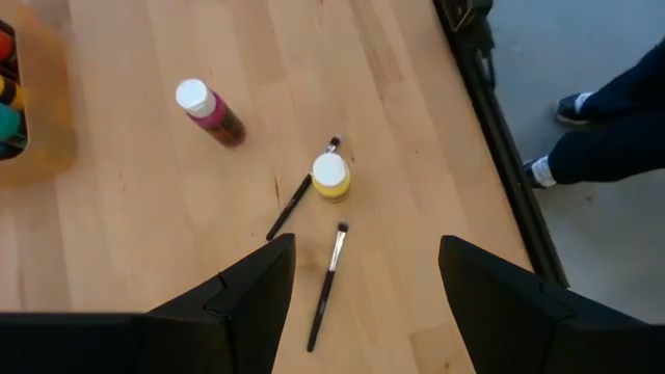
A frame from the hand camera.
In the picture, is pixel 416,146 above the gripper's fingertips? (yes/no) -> yes
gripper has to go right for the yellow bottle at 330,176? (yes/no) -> no
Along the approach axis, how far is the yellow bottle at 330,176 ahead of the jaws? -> 154 mm
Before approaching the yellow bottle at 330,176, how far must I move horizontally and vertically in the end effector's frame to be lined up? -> left by 14 mm / down by 24 mm
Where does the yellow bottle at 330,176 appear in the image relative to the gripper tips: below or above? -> above
